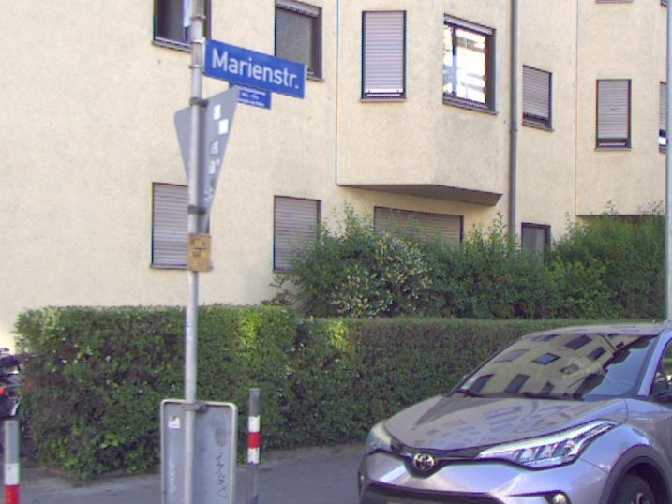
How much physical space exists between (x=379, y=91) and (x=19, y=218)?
5604 millimetres

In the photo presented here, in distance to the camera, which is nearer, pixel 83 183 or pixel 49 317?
pixel 49 317

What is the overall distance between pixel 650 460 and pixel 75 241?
7.61m

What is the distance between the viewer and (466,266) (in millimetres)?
13209

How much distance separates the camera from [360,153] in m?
13.7

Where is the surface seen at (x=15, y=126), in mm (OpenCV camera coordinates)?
(-3651, -1360, 10608)

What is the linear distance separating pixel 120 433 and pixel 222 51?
3.94 m

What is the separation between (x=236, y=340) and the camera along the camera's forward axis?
854 centimetres

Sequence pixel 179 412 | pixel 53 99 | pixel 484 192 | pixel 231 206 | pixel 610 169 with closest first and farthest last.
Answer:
pixel 179 412, pixel 53 99, pixel 231 206, pixel 484 192, pixel 610 169

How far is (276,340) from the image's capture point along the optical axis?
8.93 m

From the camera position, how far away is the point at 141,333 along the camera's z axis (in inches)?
318

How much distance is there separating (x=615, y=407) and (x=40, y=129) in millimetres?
7719

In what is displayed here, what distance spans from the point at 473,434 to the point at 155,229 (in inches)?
291

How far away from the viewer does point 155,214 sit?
11795 millimetres

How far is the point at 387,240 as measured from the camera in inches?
472

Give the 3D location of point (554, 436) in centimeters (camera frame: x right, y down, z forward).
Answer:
(121, 98, 506)

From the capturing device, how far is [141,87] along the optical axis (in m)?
11.7

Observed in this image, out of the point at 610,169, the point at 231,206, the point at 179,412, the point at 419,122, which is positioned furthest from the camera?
the point at 610,169

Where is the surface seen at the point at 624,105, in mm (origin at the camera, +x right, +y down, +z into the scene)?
(5451, -2647, 17563)

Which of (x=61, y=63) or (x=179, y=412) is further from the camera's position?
(x=61, y=63)

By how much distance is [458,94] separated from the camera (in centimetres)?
1412

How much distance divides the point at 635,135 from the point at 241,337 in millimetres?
11482

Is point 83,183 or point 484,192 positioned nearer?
point 83,183
